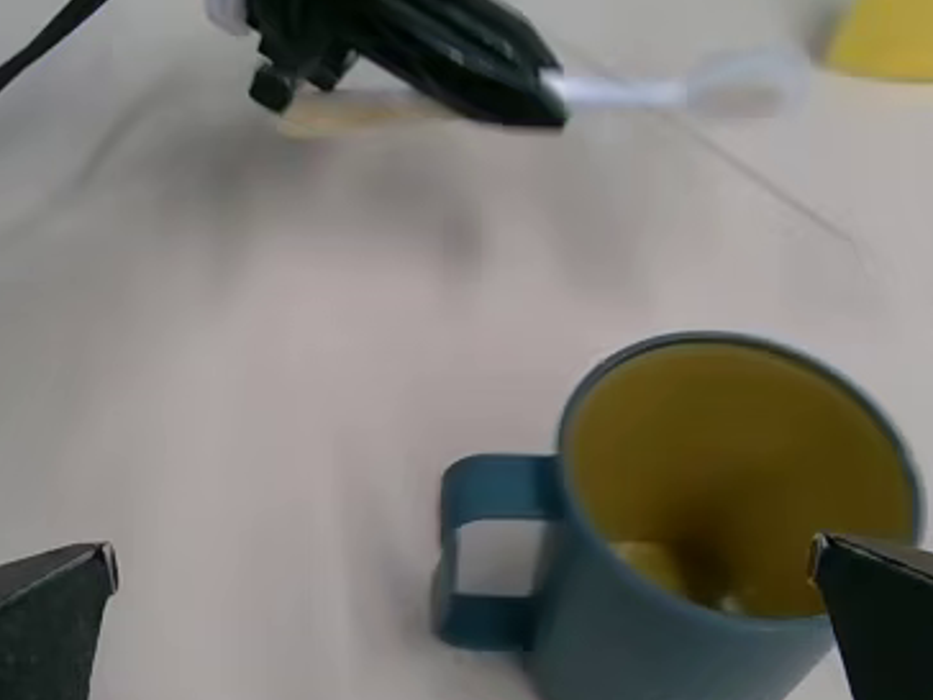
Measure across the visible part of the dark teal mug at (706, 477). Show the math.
True size ≈ 10.9 cm
Edge pixels: (535, 686), (805, 357)
Size in the image = √((805 - 535)² + (686 - 357)²) = 426 px
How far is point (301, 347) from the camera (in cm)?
34.8
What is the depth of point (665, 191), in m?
0.408
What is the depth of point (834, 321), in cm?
37.4
